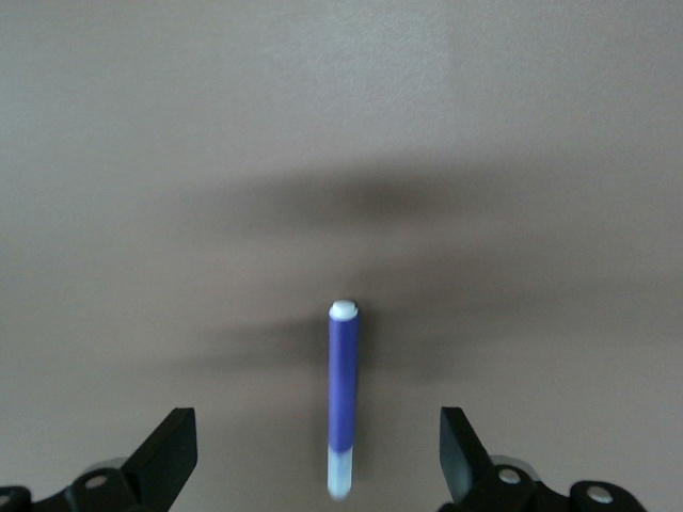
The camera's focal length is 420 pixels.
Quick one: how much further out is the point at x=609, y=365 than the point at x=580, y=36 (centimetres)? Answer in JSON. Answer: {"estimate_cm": 5.0}
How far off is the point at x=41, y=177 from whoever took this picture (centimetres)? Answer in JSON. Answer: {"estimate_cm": 21.5}
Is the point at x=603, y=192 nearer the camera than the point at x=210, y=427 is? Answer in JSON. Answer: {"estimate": true}
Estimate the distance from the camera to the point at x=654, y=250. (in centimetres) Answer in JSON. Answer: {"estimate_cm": 20.0}
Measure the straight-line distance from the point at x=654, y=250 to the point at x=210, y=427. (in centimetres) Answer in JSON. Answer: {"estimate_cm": 26.8}
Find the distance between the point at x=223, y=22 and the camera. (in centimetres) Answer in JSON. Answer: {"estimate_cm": 18.2}
